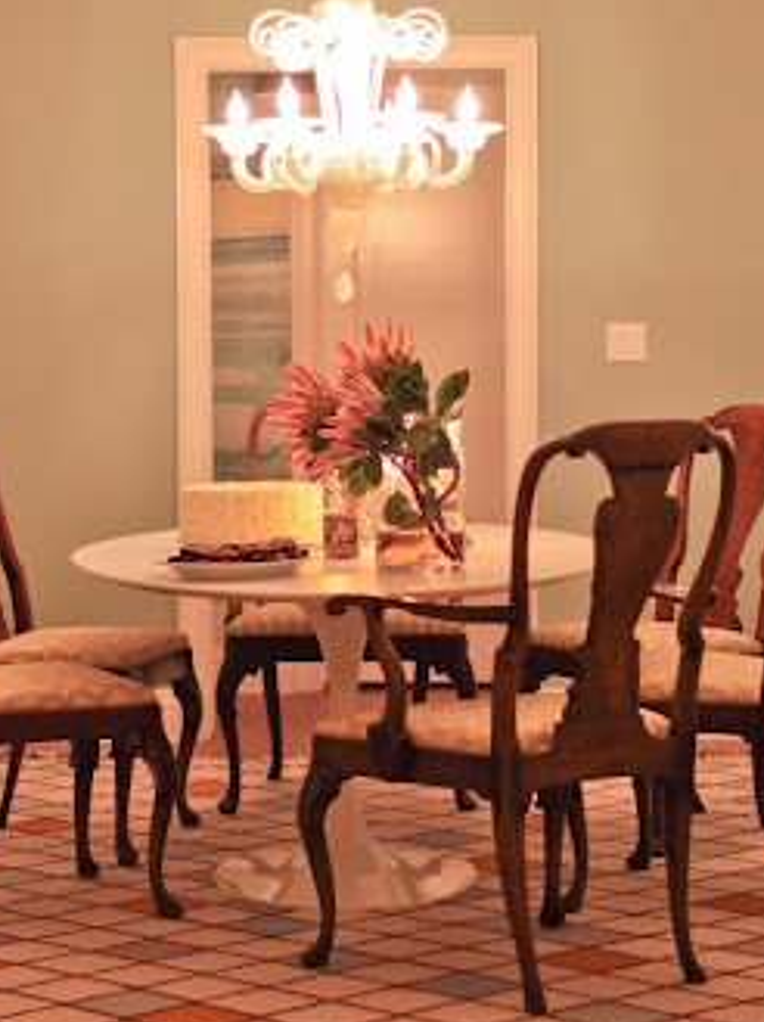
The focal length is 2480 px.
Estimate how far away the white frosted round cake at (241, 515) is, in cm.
514.5
